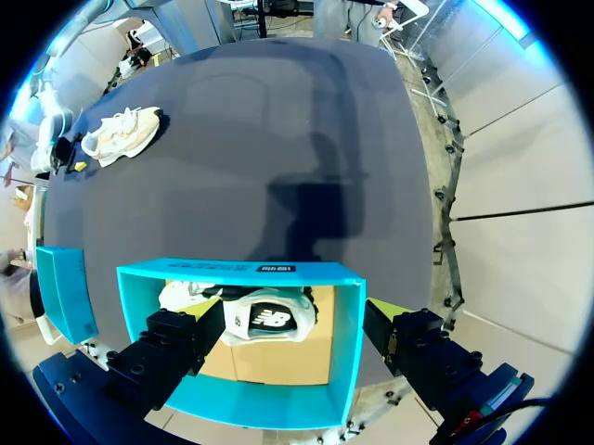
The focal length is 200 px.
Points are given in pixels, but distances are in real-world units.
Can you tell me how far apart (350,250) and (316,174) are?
159 millimetres

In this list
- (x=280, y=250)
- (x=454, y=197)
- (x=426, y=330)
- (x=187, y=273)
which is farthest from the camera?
(x=454, y=197)

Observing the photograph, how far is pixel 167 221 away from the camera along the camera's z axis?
1.170 feet

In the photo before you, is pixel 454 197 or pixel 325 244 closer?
pixel 325 244

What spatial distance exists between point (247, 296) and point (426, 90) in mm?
2161

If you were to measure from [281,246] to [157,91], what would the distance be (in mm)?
592

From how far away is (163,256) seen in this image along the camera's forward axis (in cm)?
35.3

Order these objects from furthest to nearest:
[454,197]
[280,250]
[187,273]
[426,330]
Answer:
[454,197] > [280,250] > [187,273] > [426,330]

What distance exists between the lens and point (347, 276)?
22.8 cm

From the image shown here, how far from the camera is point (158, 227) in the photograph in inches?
14.01

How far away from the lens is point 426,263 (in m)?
0.364

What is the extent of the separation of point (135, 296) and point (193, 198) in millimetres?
227

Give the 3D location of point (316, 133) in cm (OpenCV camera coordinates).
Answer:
(4.3, -19.2, 37.1)

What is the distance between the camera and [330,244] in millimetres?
361

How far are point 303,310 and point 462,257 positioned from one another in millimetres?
1363

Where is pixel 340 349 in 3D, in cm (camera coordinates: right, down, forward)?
(7.9, 21.5, 29.1)

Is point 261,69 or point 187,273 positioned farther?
point 261,69

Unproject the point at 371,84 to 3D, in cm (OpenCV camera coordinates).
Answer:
(19.8, -37.0, 38.2)

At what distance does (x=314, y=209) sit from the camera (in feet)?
1.193

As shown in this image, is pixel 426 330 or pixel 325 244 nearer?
pixel 426 330

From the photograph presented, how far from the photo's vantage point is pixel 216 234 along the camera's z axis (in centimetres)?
35.8

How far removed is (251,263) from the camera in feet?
1.066

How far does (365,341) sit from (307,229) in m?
0.274
